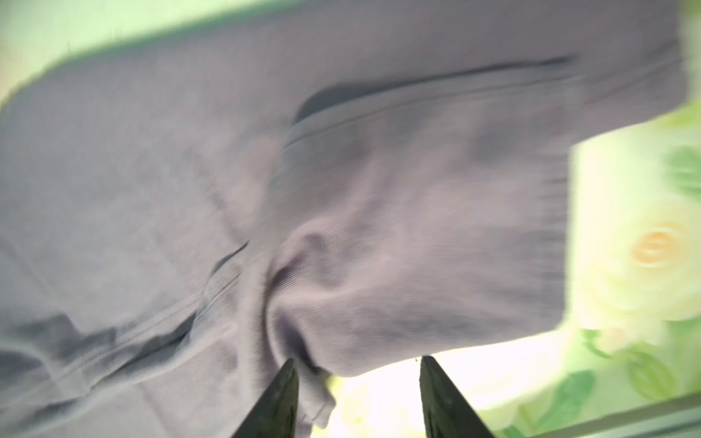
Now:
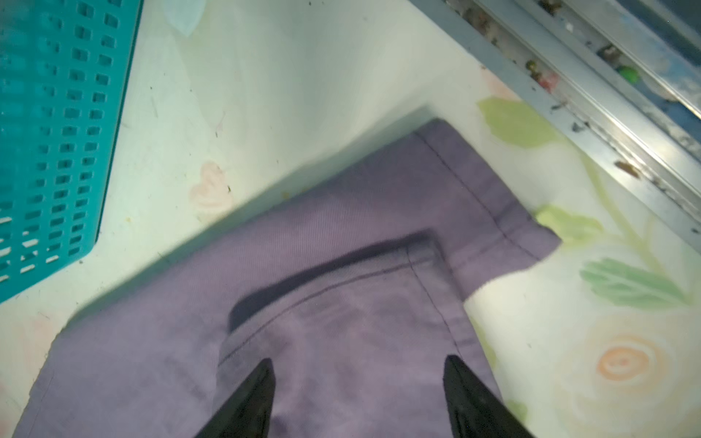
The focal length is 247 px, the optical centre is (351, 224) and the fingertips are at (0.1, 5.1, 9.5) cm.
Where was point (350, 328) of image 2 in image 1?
[444, 149]
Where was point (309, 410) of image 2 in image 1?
[360, 233]
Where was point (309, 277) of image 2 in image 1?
[420, 79]
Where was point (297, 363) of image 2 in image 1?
[366, 179]
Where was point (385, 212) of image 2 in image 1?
[541, 23]
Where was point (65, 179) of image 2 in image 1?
out of view
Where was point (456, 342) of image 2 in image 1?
[554, 179]
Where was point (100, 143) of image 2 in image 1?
out of view
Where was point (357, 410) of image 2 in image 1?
[406, 248]
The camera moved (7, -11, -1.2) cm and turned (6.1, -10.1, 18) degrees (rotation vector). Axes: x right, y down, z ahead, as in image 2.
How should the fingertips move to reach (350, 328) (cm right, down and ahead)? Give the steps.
In image 1: (444, 149)
Lens distortion: small
With the camera's turn undone = (444, 149) rotated by (-6.1, 10.1, -18) degrees = (467, 139)
Shift in y = 139 - 328 = -189 px
Pixels from centre = 139 - 224 = -85 px
Depth = (focal length × move down - pixels from centre × move ahead) / shift = (247 × (-11) - (-85) × (-1.2)) / (-189) = (-2717 - 102) / (-189) = -2819 / (-189) = 14.9 cm
Right of the camera ≈ -0.1 cm
Down from the camera ≈ 5.9 cm
Offset = (right, down, depth) - fingertips = (-0.1, 5.9, 14.9) - (0.1, 5.1, 9.5) = (-0.2, 0.8, 5.4) cm
Would the fingertips close on that exact spot? no
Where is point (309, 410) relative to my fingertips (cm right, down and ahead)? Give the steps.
In image 1: (360, 233)
Lens distortion: small
With the camera's turn undone = (360, 233) rotated by (-6.1, 10.1, -18) degrees = (411, 249)
Shift in y = 249 - 410 = -161 px
Pixels from centre = 249 - 224 = 25 px
Depth = (focal length × move down - pixels from centre × move ahead) / shift = (247 × (-11) - 25 × (-1.2)) / (-161) = (-2717 - (-30)) / (-161) = -2687 / (-161) = 16.7 cm
Right of the camera ≈ -2.9 cm
Down from the camera ≈ 11.8 cm
Offset = (right, down, depth) - fingertips = (-2.9, 11.8, 16.7) - (0.1, 5.1, 9.5) = (-3.0, 6.7, 7.2) cm
Would the fingertips close on that exact spot? no
